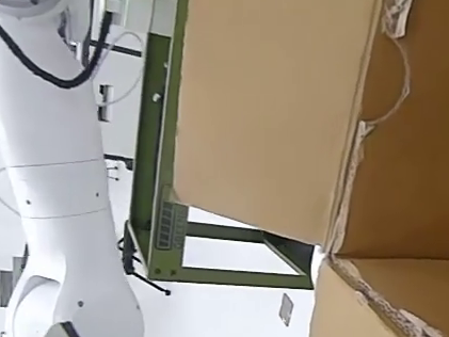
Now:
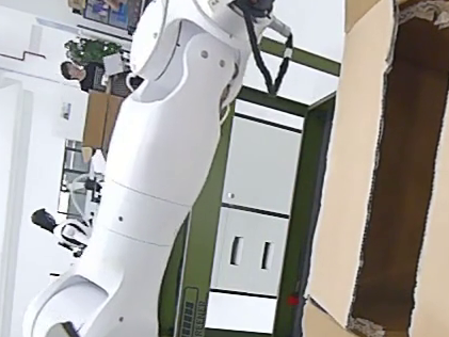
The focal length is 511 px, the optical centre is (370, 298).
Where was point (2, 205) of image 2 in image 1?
out of view
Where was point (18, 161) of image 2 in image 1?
out of view
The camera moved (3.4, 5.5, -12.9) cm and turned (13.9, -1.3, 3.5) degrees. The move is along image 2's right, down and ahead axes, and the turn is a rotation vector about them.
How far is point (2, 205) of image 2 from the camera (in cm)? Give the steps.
Same point in image 1: out of view, so can't triangulate
Depth by eye ≈ 610.6 cm
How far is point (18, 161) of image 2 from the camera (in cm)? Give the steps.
Same point in image 1: out of view, so can't triangulate
Depth by eye ≈ 600.4 cm
